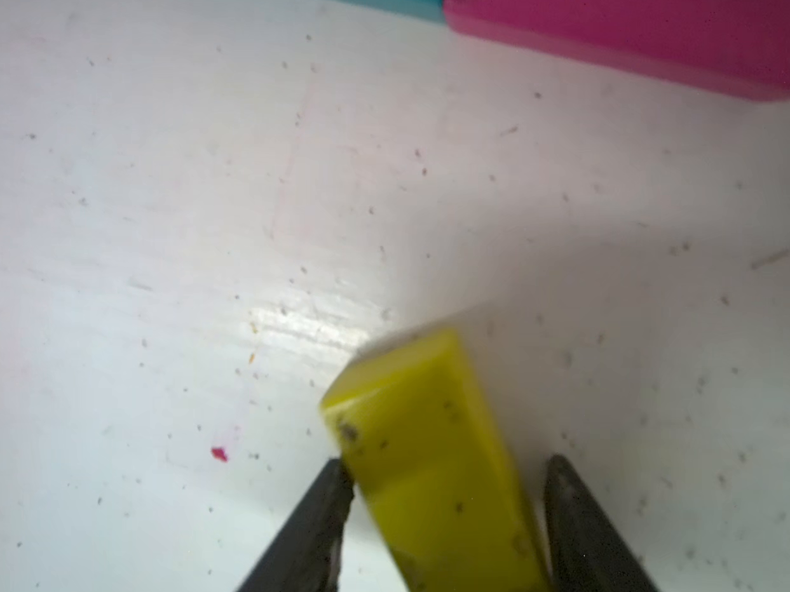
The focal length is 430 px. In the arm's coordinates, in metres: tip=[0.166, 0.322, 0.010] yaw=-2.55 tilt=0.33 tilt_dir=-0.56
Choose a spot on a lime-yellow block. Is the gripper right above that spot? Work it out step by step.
Lime-yellow block: pixel (421, 420)
Where the gripper would land: (438, 481)
Gap right in the picture ≈ -0.001 m
Gap up in the picture ≈ 0.021 m
Picture right, in the arm's axes = (cos(yaw), sin(yaw)) = (cos(-2.55), sin(-2.55)) = (-0.830, -0.558)
Picture up, in the arm's axes = (-sin(yaw), cos(yaw)) = (0.558, -0.830)
Move = gap right * picture right + gap up * picture up = -0.001 * (-0.830, -0.558) + 0.021 * (0.558, -0.830) = (0.013, -0.017) m
Goal = tip + move = (0.166, 0.322) + (0.013, -0.017) = (0.179, 0.305) m
Length of the move = sqrt(0.013^2 + (-0.017)^2) = 0.021 m
Lined up (within 0.02 m)? 0.021 >= 0.02, so no
